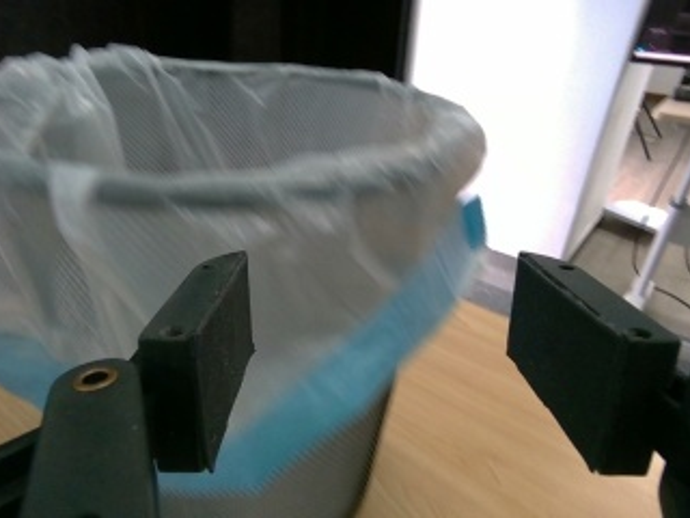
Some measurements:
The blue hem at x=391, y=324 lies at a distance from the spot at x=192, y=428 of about 10.1 cm.
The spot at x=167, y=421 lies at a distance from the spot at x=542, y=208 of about 180.4 cm.
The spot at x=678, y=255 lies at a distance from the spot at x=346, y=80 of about 225.9 cm.
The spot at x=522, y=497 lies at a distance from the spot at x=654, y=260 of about 157.3 cm.
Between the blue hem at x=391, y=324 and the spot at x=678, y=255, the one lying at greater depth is the spot at x=678, y=255.
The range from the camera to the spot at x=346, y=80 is 31.3 cm.
